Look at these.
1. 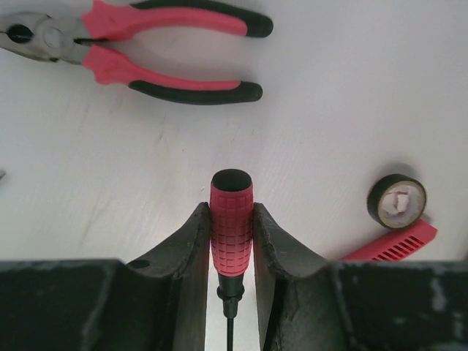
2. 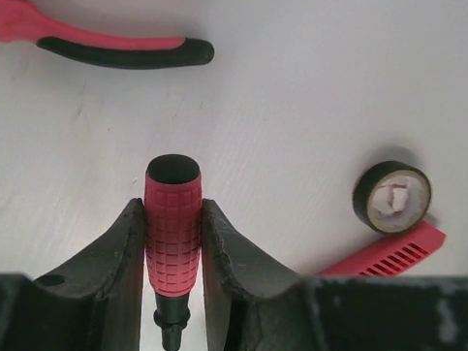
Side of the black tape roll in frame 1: right.
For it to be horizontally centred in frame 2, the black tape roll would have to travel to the left.
